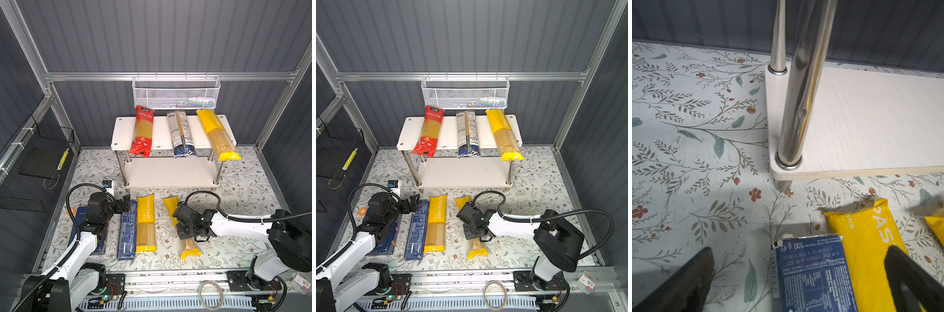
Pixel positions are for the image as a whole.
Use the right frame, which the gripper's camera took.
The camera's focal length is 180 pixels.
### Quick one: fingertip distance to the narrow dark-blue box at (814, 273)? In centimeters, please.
9.1

